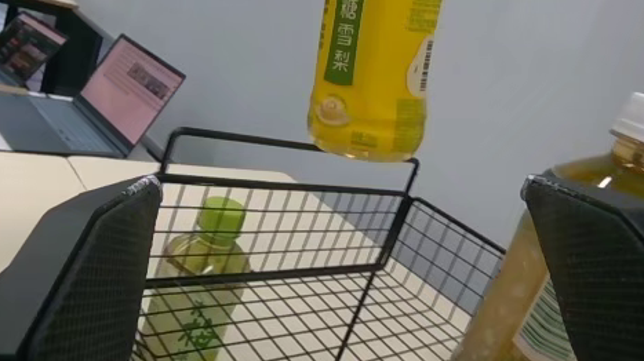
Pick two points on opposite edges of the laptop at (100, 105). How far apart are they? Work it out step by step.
Physical size ≈ 33.9 cm
Edge pixels: (6, 141), (184, 74)
Size in pixels = √((184 − 6)² + (141 − 74)²) = 190 px
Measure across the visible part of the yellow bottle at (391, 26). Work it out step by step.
Physical size ≈ 4.7 cm
Edge pixels: (324, 17), (433, 33)
Size in pixels = √((433 − 324)² + (33 − 17)²) = 110 px
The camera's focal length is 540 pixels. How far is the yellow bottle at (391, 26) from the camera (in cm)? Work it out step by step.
Distance from the camera = focal length × physical size ÷ size in pixels = 540 × 4.7 ÷ 110 = 23.1 cm
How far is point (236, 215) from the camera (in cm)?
32.9
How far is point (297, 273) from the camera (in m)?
0.295
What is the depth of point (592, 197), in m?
0.084
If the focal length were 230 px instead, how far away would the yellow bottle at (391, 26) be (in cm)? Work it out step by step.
Distance from the camera = focal length × physical size ÷ size in pixels = 230 × 4.7 ÷ 110 = 9.8 cm
